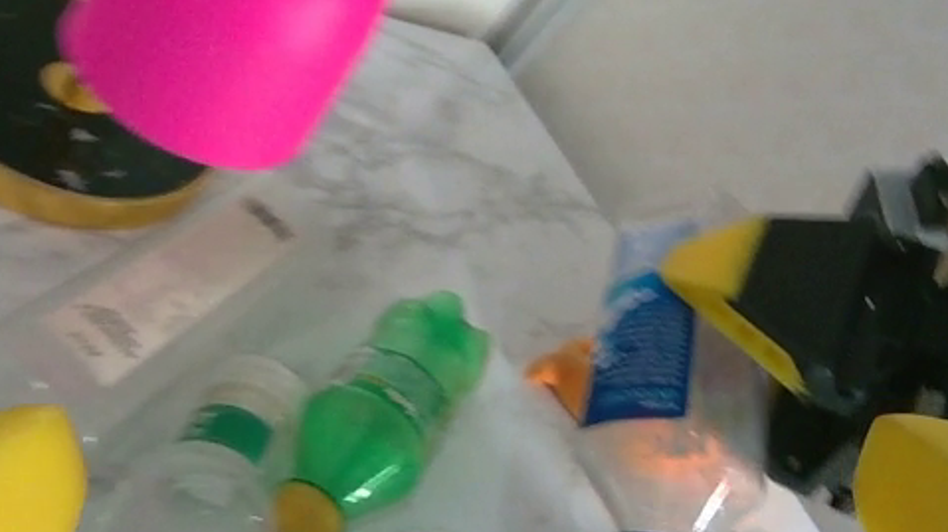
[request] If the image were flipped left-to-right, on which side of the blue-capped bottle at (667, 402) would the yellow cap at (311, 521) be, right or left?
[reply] Right.
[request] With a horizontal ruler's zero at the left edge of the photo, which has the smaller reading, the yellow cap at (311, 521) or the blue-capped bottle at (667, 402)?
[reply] The yellow cap.
